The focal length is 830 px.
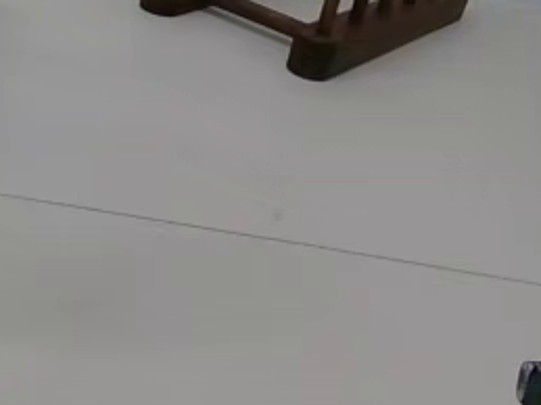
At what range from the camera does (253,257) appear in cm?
28.8

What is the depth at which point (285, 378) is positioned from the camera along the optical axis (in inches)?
9.30

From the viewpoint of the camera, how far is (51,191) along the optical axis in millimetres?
293

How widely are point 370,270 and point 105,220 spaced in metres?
0.095

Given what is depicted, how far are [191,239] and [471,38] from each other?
347 mm

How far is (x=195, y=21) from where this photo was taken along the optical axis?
48.7 cm

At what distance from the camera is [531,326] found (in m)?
0.293

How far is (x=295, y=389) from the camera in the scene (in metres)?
0.233

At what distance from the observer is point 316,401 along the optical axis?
0.230 meters

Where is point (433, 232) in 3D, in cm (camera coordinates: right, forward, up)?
(6.3, 33.6, -1.3)

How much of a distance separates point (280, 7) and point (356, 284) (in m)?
0.284

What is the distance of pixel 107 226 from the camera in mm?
283

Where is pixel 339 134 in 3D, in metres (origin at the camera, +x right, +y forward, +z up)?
(0.031, 0.396, 0.030)

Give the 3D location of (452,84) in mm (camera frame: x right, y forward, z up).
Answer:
(100, 491, 64)

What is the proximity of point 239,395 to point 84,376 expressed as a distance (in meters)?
0.043

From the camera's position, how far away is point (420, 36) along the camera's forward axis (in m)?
0.545
